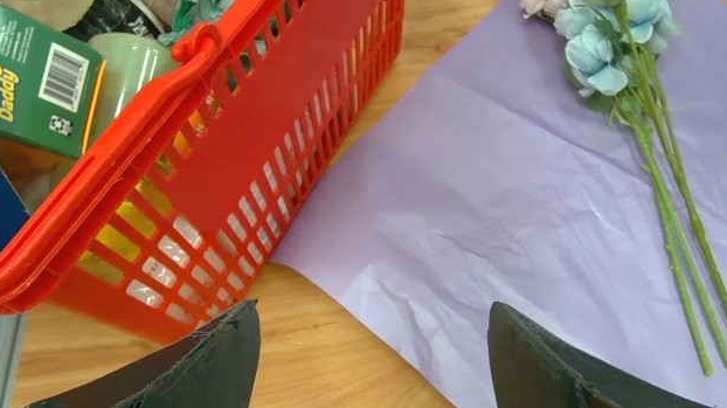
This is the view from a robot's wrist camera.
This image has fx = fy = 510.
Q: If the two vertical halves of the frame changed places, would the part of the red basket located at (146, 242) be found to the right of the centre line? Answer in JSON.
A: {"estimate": "yes"}
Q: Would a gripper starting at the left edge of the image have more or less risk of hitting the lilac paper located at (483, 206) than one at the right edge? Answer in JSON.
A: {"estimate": "less"}
